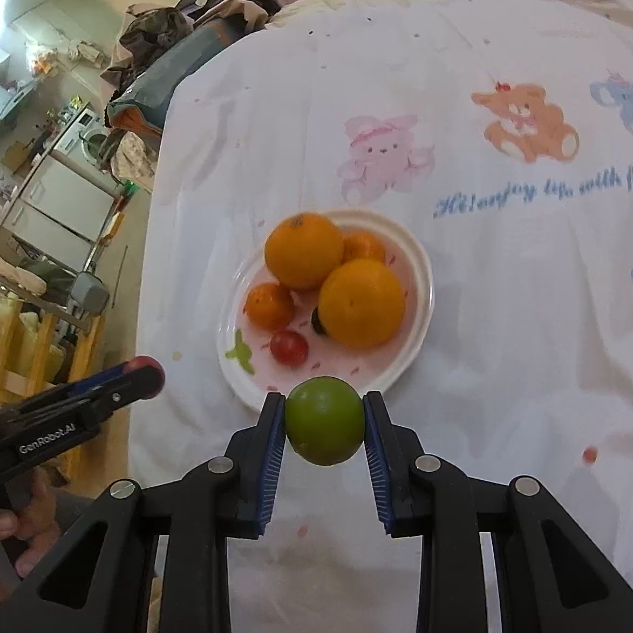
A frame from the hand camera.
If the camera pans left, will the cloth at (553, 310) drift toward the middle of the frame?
no
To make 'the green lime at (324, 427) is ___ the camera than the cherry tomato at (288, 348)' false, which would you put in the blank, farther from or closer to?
farther from
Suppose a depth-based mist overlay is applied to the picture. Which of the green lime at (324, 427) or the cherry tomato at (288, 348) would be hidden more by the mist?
the cherry tomato
